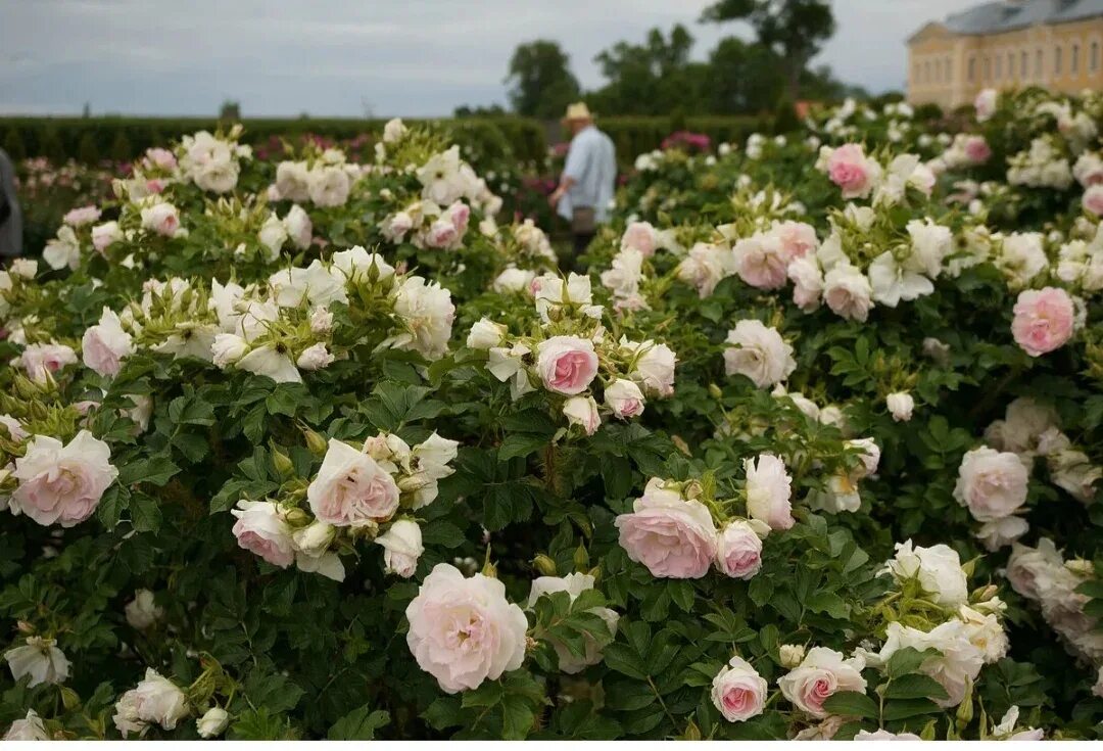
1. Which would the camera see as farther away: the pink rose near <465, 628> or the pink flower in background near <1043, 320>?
the pink flower in background
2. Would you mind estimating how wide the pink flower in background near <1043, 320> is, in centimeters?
about 6.7 cm
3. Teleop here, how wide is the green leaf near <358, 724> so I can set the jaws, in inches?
about 1.0 in
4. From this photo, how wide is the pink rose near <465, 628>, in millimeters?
about 85 mm
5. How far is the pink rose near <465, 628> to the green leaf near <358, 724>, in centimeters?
about 12.4 cm
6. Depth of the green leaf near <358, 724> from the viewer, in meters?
about 1.275 m
